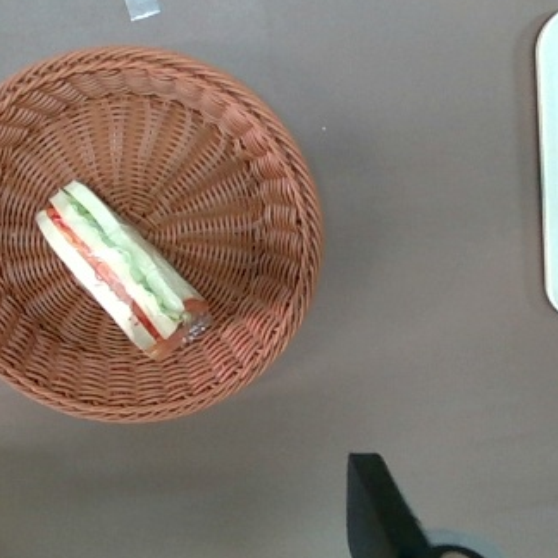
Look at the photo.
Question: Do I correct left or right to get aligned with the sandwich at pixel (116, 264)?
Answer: left

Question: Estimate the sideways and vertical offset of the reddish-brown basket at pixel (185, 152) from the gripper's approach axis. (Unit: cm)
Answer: 0.5 to the right, 4.5 up

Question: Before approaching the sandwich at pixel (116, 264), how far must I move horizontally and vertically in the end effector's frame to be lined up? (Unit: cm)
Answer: 4.3 to the left, 2.9 down

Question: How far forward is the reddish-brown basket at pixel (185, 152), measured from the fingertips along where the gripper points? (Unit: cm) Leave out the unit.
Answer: 37.8

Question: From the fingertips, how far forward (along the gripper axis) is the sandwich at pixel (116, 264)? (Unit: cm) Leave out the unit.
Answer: 30.9

